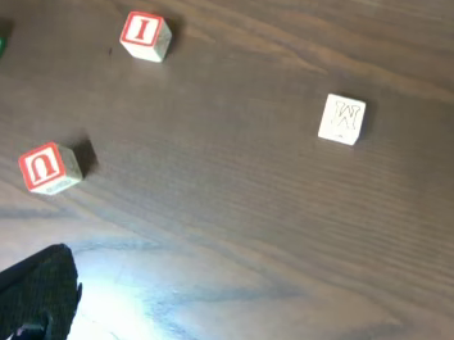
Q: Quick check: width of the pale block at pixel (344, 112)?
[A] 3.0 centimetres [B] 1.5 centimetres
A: [A]
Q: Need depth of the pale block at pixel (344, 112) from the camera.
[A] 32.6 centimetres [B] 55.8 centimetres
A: [A]
